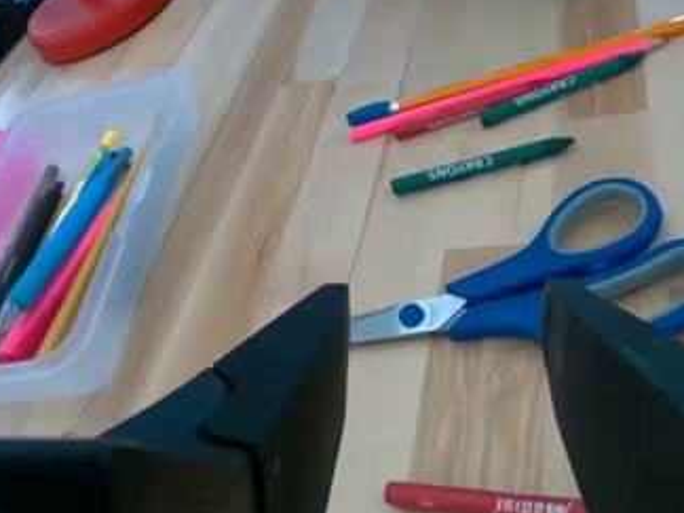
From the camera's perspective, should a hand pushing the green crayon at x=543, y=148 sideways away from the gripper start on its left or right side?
Left.
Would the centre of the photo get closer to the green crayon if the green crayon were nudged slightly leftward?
Yes.
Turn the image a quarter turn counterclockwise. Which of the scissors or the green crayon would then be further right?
The scissors.
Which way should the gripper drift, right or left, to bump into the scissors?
Right.
